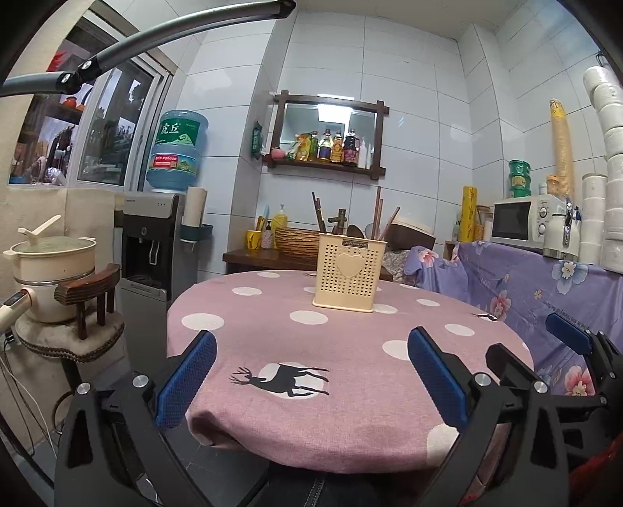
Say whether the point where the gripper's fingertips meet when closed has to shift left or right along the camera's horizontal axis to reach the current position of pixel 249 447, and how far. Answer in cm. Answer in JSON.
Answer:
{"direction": "left", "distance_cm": 5.7}

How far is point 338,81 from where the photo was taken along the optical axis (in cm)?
133.0

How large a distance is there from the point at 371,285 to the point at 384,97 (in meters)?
1.513

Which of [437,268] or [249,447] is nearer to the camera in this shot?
[249,447]

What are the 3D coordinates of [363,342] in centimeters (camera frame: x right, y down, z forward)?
(8.0, 12.5, 35.0)

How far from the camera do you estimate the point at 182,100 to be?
1030 millimetres

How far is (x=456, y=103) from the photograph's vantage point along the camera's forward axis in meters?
1.281

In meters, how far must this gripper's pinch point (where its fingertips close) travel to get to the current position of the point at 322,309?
0.366

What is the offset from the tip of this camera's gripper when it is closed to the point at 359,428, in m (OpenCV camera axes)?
(0.042, 0.112, 0.040)

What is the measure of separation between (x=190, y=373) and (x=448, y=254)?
1640mm

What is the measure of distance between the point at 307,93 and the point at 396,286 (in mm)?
1418

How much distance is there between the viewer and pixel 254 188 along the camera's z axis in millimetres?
1388

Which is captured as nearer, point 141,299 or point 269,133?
point 141,299

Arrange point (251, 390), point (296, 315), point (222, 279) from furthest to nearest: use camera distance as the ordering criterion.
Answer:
1. point (222, 279)
2. point (296, 315)
3. point (251, 390)

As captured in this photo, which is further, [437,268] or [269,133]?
[269,133]

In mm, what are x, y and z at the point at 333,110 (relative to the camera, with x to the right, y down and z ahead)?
(146, -1021, 1374)

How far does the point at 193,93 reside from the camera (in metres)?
1.021

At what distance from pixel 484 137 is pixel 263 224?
1.637 m

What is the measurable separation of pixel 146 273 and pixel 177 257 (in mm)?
186

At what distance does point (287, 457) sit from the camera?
150mm

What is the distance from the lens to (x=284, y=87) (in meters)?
1.362

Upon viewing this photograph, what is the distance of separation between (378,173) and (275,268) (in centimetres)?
87.4

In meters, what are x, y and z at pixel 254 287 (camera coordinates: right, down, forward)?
(-0.145, 0.065, 0.591)

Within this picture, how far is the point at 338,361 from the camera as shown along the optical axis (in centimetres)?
29.0

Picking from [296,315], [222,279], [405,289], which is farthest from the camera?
[405,289]

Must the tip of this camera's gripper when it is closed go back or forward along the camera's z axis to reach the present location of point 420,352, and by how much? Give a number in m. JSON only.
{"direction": "back", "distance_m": 0.033}

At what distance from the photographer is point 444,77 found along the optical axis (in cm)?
124.7
